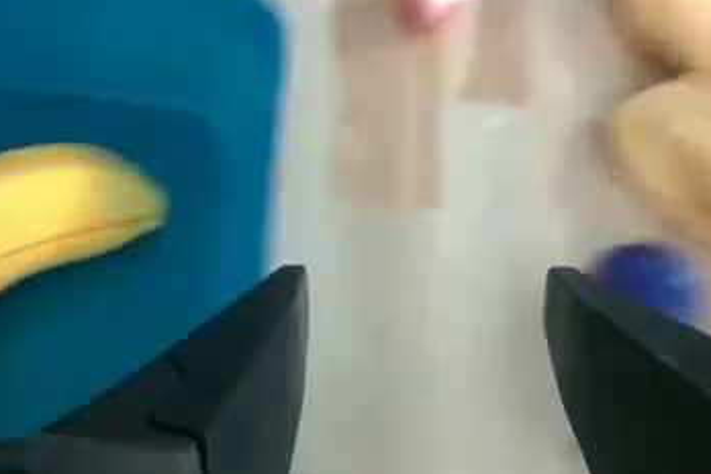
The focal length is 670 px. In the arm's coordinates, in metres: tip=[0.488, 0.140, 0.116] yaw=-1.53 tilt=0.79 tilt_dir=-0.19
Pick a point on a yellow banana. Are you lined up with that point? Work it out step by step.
Yellow banana: at (45, 205)
Spot straight below the gripper: (329, 382)
Offset right in the image ~ -0.086 m
Offset up in the image ~ 0.039 m
Image right, in the arm's axes = (cos(yaw), sin(yaw)) = (cos(-1.53), sin(-1.53)) = (0.041, -0.999)
Image up, in the arm's axes = (-sin(yaw), cos(yaw)) = (0.999, 0.041)
Move = offset right * image right + offset up * image up = -0.086 * (0.041, -0.999) + 0.039 * (0.999, 0.041) = (0.035, 0.088) m
New position = tip + move = (0.488, 0.140) + (0.035, 0.088) = (0.523, 0.228) m
Distance to move = sqrt(0.035**2 + 0.088**2) = 0.095 m
Lined up (within 0.02 m)? 0.095 >= 0.02, so no
